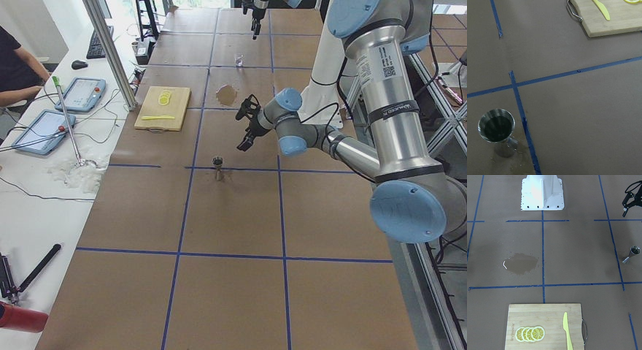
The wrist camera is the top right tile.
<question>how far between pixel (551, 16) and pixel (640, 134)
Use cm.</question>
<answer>Around 38.9 cm.</answer>
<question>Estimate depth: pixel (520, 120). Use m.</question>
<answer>Maybe 0.381 m.</answer>
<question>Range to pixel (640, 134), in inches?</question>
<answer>15.5 in.</answer>
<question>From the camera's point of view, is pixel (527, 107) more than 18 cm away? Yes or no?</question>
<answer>yes</answer>
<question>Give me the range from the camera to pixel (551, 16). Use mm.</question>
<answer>553 mm.</answer>
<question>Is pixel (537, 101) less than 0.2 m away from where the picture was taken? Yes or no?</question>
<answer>no</answer>
